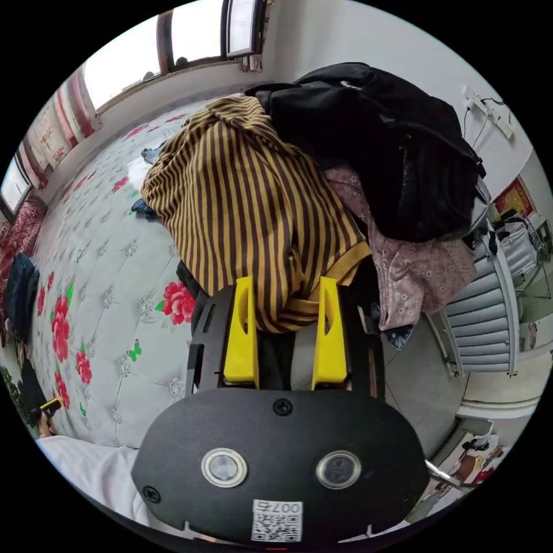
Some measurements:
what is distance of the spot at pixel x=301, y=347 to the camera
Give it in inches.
approximately 5.5 inches
